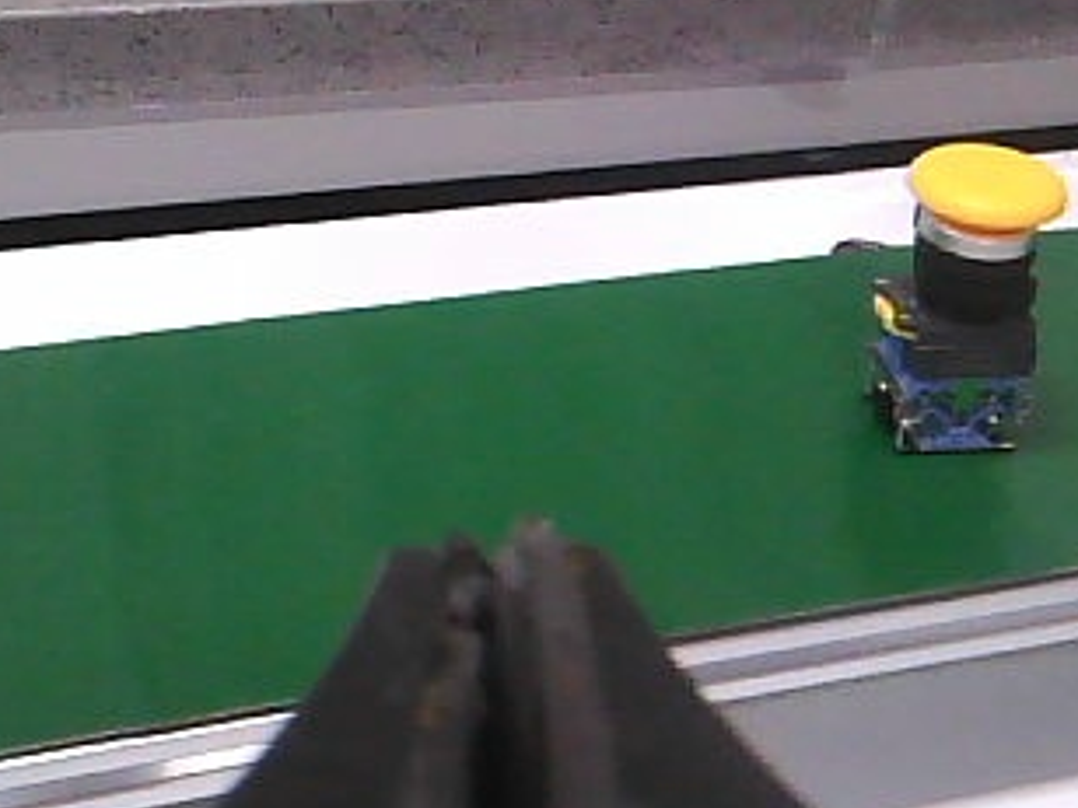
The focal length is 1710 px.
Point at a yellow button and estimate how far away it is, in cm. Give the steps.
Location: (981, 187)
Endpoints: (915, 188), (1065, 188)
Size in the image = 1065 - 915 = 150 px
Physical size ≈ 3.7 cm
Depth = focal length · physical size / size in the image = 1710 · 3.7 / 150 = 42.2 cm
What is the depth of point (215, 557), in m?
0.40
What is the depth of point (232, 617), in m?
0.38
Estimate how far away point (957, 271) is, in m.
0.43
